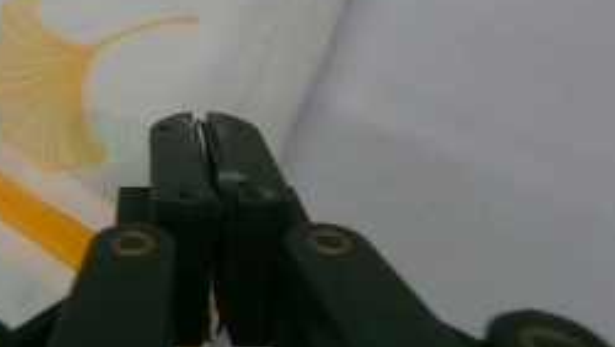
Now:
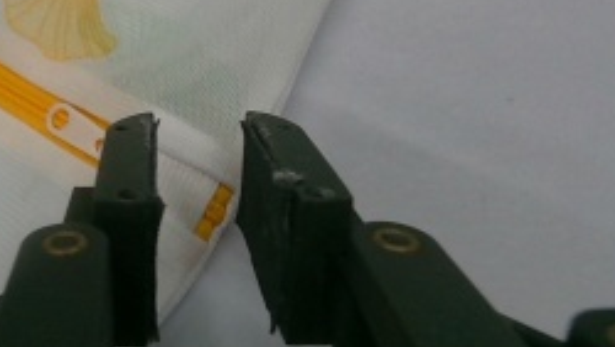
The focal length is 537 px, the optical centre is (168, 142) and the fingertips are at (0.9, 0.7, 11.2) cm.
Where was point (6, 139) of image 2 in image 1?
[4, 250]
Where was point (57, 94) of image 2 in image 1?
[51, 204]
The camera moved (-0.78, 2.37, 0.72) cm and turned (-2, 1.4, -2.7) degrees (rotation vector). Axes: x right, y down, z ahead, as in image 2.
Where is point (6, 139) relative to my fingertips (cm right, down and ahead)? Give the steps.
In image 1: (4, 250)
Lens distortion: small
With the camera's turn undone = (4, 250) rotated by (2, -1.4, 2.7) degrees = (-14, 223)
Shift in y = 223 - 139 = 84 px
Pixels from centre = 223 - 142 = 81 px
Depth = (focal length * move down - pixels from centre * move ahead) / shift = (537 * 2.37 - 81 * 0.72) / 84 = (1272.69 - 58.32) / 84 = 1214.37 / 84 = 14.5 cm
Right of the camera = (x - centre x) * depth / focal length = (6 - 168) * 14.5 / 537 = -4.4 cm
Down from the camera = (y - centre y) * depth / focal length = (139 - 142) * 14.5 / 537 = -0.1 cm
From the fingertips = (right, down, depth) - fingertips = (-4.4, -0.1, 14.5) - (0.9, 0.7, 11.2) = (-5.3, -0.8, 3.3) cm
Would the fingertips close on that exact spot? no
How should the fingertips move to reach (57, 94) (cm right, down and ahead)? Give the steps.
In image 1: (51, 204)
Lens distortion: small
With the camera's turn undone = (51, 204) rotated by (2, -1.4, 2.7) degrees = (35, 179)
Shift in y = 179 - 94 = 85 px
Pixels from centre = 179 - 142 = 37 px
Depth = (focal length * move down - pixels from centre * move ahead) / shift = (537 * 2.37 - 37 * 0.72) / 85 = (1272.69 - 26.64) / 85 = 1246.05 / 85 = 14.7 cm
Right of the camera = (x - centre x) * depth / focal length = (57 - 168) * 14.7 / 537 = -3.0 cm
Down from the camera = (y - centre y) * depth / focal length = (94 - 142) * 14.7 / 537 = -1.3 cm
From the fingertips = (right, down, depth) - fingertips = (-3.0, -1.3, 14.7) - (0.9, 0.7, 11.2) = (-3.9, -2.0, 3.5) cm
Would the fingertips close on that exact spot? no
